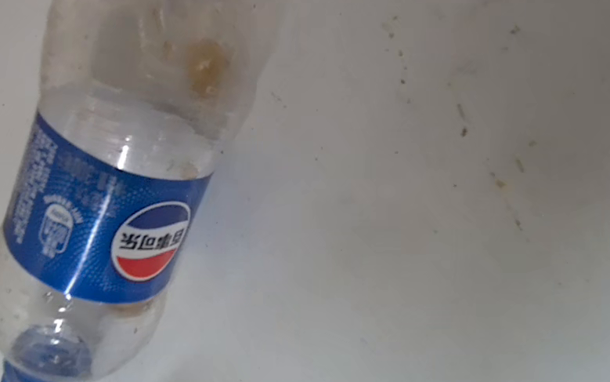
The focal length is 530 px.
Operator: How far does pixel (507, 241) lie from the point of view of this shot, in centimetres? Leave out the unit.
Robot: 15.2
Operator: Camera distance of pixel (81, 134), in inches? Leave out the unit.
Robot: 5.1
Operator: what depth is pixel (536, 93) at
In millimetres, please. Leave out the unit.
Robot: 146
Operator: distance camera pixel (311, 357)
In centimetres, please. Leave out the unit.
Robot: 17.5
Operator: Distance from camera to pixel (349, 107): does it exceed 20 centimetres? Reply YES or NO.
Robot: NO.
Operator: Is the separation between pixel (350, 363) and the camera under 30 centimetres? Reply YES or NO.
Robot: YES.
